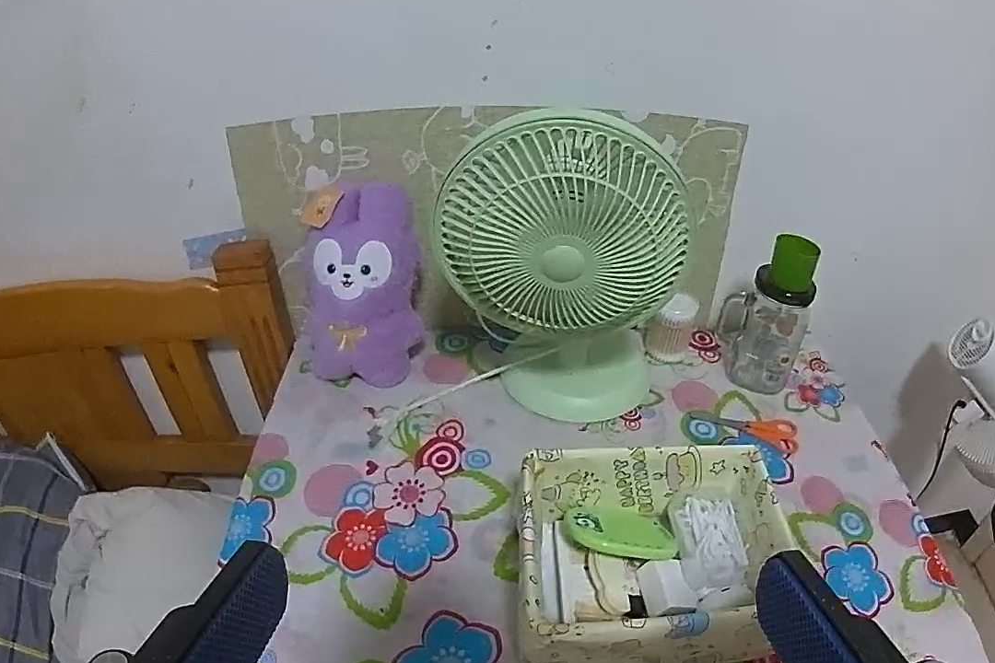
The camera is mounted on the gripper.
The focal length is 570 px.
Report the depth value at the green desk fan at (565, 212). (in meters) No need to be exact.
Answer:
0.41
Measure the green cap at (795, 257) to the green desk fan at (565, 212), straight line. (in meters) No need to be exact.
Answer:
0.29
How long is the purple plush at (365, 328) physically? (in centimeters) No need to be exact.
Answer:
23
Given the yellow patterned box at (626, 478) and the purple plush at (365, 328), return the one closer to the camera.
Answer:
yellow patterned box
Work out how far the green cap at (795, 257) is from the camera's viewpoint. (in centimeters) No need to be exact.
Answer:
54
